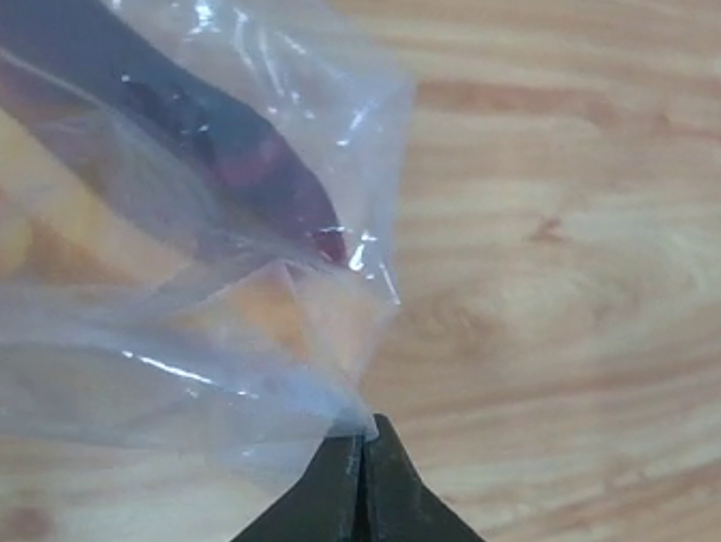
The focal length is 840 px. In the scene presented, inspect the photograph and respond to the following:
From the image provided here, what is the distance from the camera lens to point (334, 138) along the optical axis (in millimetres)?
347

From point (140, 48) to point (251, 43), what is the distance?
1.77 inches

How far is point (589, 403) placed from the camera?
0.410 meters

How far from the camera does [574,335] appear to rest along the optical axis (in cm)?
40.8

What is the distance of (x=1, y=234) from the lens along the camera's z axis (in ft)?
0.900

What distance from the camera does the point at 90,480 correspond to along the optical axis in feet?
0.931

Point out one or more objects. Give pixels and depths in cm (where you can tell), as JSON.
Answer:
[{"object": "bag", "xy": [204, 328]}, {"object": "long maroon meat slice", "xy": [75, 61], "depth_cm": 29.3}]

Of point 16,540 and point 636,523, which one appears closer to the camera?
point 16,540

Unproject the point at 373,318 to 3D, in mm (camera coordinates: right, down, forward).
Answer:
(5, 20, 349)

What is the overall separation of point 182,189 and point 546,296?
0.183 metres

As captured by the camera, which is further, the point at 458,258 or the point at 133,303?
the point at 458,258

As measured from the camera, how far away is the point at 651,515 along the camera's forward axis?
0.428 metres

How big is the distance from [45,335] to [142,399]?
4.0 cm

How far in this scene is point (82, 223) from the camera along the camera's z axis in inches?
11.40

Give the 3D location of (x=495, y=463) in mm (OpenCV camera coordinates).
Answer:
(61, 88, 376)

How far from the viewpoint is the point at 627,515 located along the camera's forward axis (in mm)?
419

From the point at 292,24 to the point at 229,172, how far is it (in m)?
0.069

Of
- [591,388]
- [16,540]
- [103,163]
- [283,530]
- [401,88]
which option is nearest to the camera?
[283,530]
